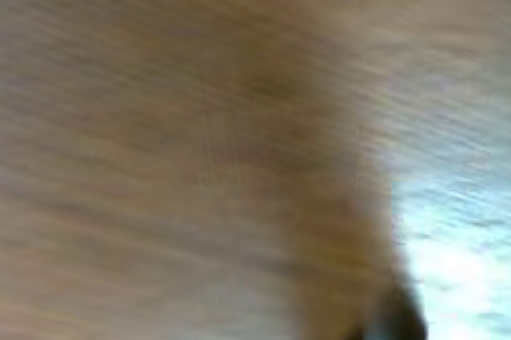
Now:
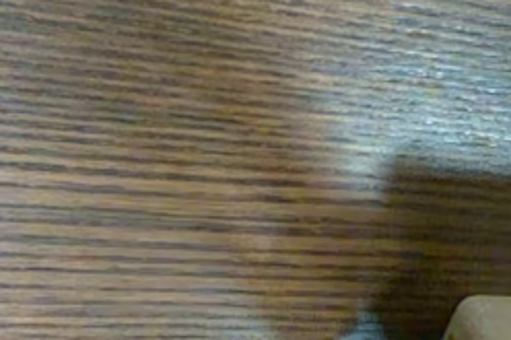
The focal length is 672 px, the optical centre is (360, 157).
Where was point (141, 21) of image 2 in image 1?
out of view
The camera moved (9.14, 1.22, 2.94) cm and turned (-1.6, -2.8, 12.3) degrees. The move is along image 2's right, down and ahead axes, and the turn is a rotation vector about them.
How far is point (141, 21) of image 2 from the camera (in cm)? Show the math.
Match in image 1: out of view, so can't triangulate
Depth: about 6.6 cm
